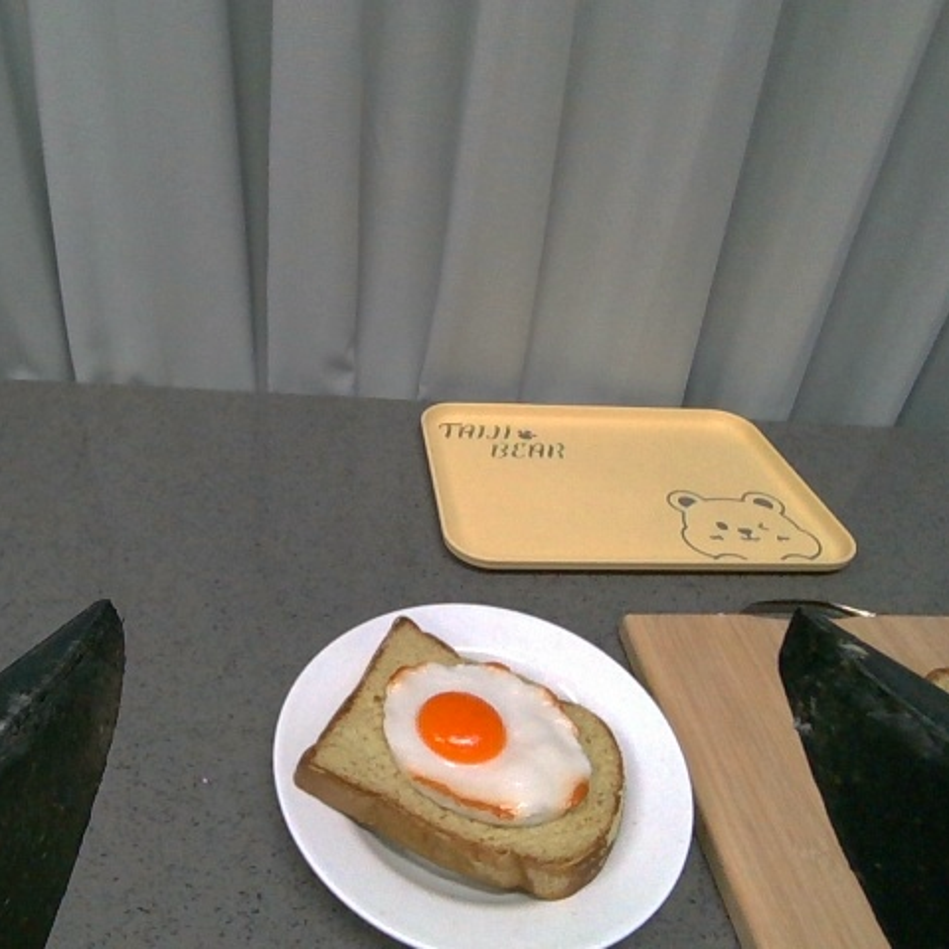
distance from camera to the plate at (x=426, y=908)? Measure in mm. -> 323mm.
In the wrist camera, up or down from the end effector centerline, how far is the plate at (x=426, y=908)? Measure in mm. -> Roughly 243mm down.
